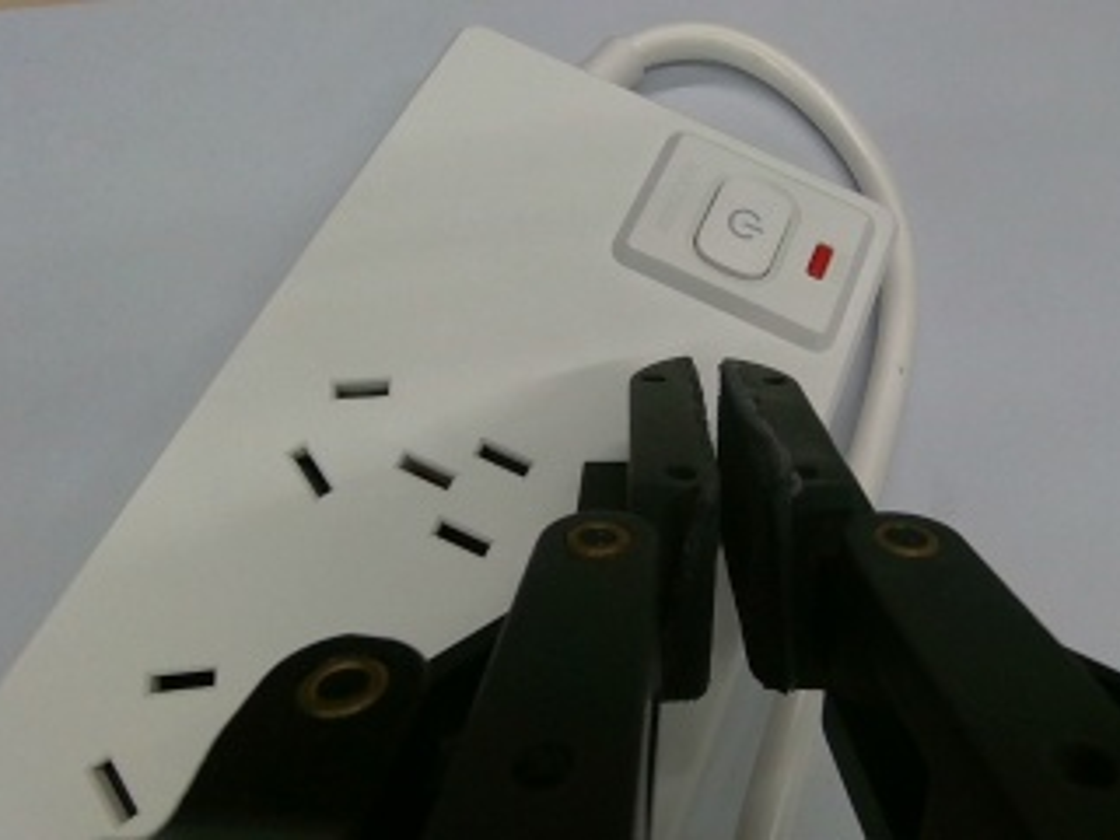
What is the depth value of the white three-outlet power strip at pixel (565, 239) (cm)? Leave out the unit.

12.3

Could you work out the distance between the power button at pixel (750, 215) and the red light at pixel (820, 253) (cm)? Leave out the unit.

1.3

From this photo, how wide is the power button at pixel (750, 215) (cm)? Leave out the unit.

1.3

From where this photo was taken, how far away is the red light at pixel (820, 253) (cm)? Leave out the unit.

12.6

